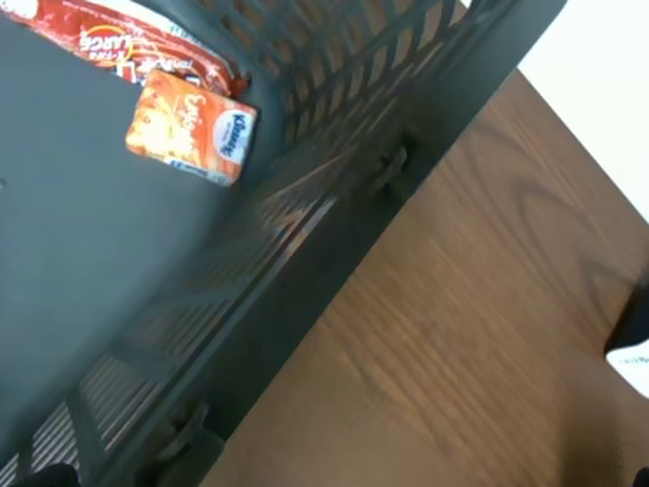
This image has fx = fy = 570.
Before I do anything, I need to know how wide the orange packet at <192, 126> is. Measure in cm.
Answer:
Around 7.5 centimeters.
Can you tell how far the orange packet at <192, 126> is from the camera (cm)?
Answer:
Around 36.6 centimeters.
